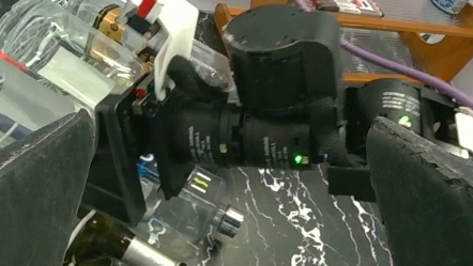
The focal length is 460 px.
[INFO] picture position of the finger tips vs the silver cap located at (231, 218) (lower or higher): higher
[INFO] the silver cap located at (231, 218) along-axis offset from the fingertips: 126 mm
